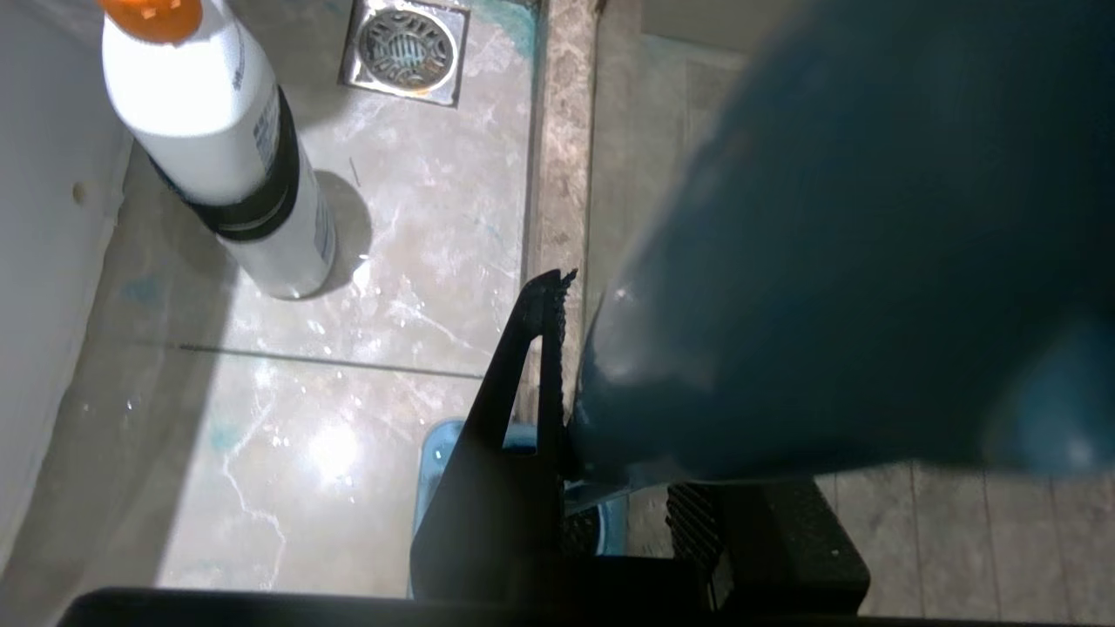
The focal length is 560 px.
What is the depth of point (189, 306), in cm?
40.2
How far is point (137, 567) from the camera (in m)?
0.367
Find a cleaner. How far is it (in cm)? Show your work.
Position in the image: (226, 173)
Edge pixels: (163, 178), (283, 91)
Size in the image = √((283 − 163)² + (178 − 91)²) = 148 px
True size ≈ 6.6 cm
Depth = focal length × true size ÷ size in the image = 560 × 6.6 ÷ 148 = 25.0 cm
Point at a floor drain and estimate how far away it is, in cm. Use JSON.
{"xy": [408, 39], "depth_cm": 47.8}
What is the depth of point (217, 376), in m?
0.397
